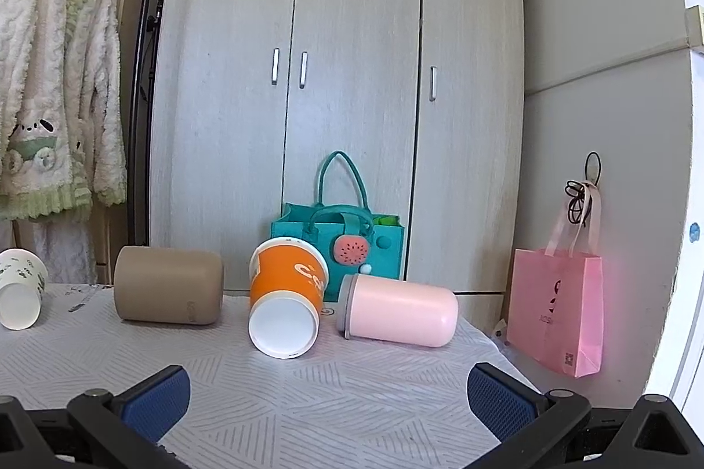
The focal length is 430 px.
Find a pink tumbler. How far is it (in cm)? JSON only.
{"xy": [374, 307], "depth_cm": 40.8}
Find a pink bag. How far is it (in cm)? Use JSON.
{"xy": [555, 305], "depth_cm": 91.4}
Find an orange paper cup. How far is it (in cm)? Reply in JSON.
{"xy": [287, 271], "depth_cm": 41.0}
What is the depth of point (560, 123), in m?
1.02
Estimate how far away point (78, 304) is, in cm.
43.6
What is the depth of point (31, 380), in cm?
27.4
